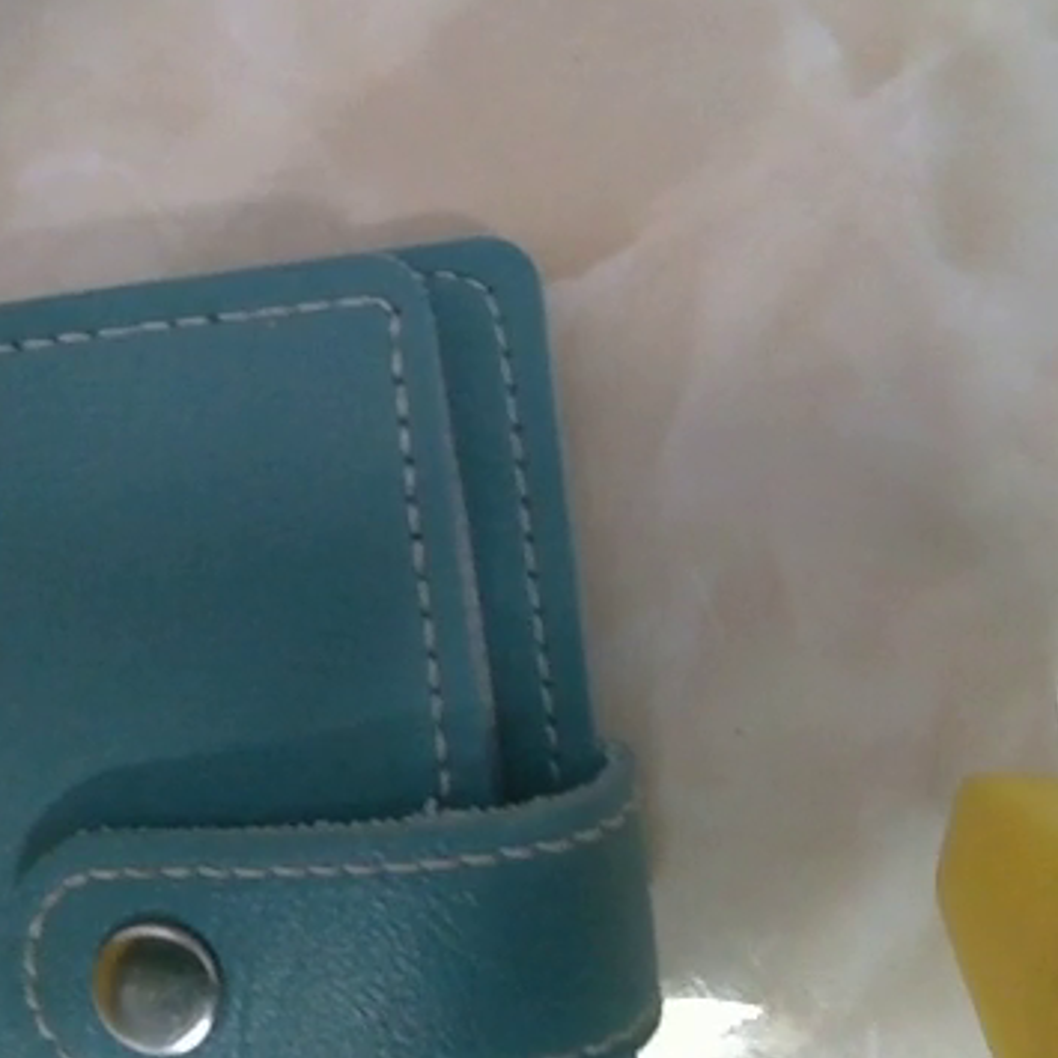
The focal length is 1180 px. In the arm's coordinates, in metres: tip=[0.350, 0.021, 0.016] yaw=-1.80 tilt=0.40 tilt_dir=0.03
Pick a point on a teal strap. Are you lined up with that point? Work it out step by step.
Teal strap: pixel (457, 946)
Going straight down, the gripper lands at: (368, 834)
Offset right in the picture ≈ 0.007 m
Offset up in the picture ≈ -0.004 m
Picture right, in the arm's axes = (cos(yaw), sin(yaw)) = (cos(-1.80), sin(-1.80)) = (-0.227, -0.974)
Picture up, in the arm's axes = (-sin(yaw), cos(yaw)) = (0.974, -0.227)
Move = offset right × picture right + offset up × picture up = 0.007 × (-0.227, -0.974) + (-0.004) × (0.974, -0.227) = (-0.005, -0.006) m
Goal = tip + move = (0.350, 0.021) + (-0.005, -0.006) = (0.345, 0.015) m
Length of the move = √((-0.005)² + (-0.006)²) = 0.008 m
Lined up (within 0.02 m)? 0.008 < 0.02, so yes
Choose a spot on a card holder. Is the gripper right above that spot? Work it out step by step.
Card holder: pixel (138, 609)
Going straight down, the gripper lands at: (368, 834)
Offset right in the picture ≈ -0.017 m
Offset up in the picture ≈ 0.020 m
Picture right, in the arm's axes = (cos(yaw), sin(yaw)) = (cos(-1.80), sin(-1.80)) = (-0.227, -0.974)
Picture up, in the arm's axes = (-sin(yaw), cos(yaw)) = (0.974, -0.227)
Move = offset right × picture right + offset up × picture up = -0.017 × (-0.227, -0.974) + 0.020 × (0.974, -0.227) = (0.023, 0.012) m
Goal = tip + move = (0.350, 0.021) + (0.023, 0.012) = (0.373, 0.033) m
Length of the move = √(0.023² + 0.012²) = 0.026 m
Lined up (within 0.02 m)? 0.026 ≥ 0.02, so no
